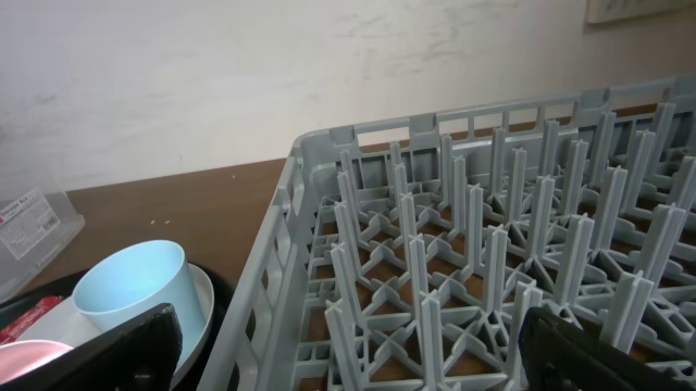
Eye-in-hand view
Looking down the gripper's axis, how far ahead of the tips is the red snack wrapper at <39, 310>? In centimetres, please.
21.1
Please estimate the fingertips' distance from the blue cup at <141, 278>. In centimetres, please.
24.9
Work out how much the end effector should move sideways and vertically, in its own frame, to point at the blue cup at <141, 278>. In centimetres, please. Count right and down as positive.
(-16.3, 10.7)
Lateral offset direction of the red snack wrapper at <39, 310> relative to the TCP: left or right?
left
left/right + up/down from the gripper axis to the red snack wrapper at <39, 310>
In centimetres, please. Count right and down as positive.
(-32.4, 19.3)
